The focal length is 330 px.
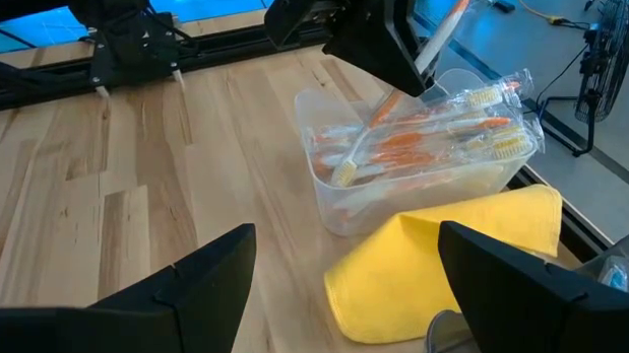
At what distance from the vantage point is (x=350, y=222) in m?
0.30

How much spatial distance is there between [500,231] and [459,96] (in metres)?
0.13

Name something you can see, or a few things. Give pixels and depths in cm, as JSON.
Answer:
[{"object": "yellow folded cloth", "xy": [413, 267], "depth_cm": 27.0}]

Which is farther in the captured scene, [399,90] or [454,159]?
[454,159]

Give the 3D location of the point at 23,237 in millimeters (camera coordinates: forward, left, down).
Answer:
(324, 284, 60)

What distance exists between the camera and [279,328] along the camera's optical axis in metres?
0.26

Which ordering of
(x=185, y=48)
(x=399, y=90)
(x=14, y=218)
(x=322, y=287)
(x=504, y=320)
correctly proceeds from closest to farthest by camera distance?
1. (x=504, y=320)
2. (x=399, y=90)
3. (x=322, y=287)
4. (x=14, y=218)
5. (x=185, y=48)

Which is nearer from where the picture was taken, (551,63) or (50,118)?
(50,118)

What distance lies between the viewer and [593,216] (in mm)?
1338

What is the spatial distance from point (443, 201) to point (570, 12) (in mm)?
3330

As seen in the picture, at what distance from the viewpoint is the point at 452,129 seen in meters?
0.30

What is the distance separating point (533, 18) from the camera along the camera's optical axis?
8.462 ft

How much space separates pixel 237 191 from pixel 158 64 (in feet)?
0.89

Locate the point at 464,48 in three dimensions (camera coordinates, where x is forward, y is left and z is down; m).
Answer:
(2.316, -1.079, -0.921)

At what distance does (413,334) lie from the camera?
24.8 centimetres

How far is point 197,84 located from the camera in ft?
1.62

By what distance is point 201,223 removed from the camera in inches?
12.93

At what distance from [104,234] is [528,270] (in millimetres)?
360
